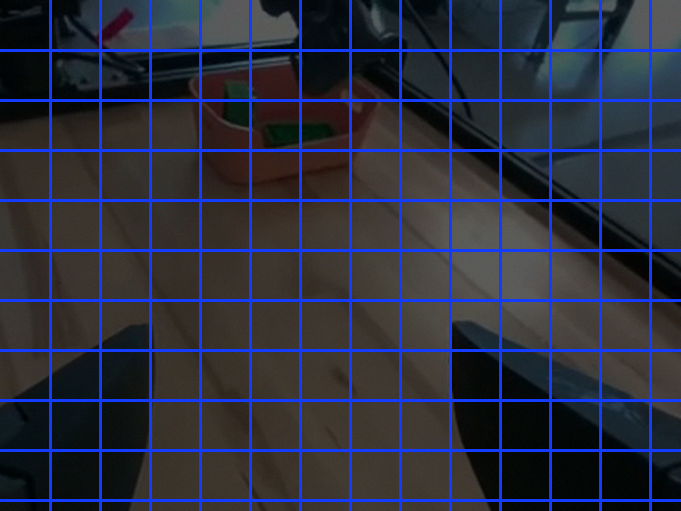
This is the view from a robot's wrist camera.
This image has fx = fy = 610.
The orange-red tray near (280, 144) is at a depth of fifty-two centimetres.
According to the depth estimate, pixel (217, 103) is fifty-one centimetres from the camera.
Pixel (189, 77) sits sixty centimetres from the camera.
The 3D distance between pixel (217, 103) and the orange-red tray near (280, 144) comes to seven centimetres.
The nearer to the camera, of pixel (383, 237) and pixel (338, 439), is pixel (338, 439).
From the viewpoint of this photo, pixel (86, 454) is seven centimetres away.
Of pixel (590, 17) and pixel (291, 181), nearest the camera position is pixel (291, 181).
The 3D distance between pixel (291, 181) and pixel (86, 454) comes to forty-six centimetres.
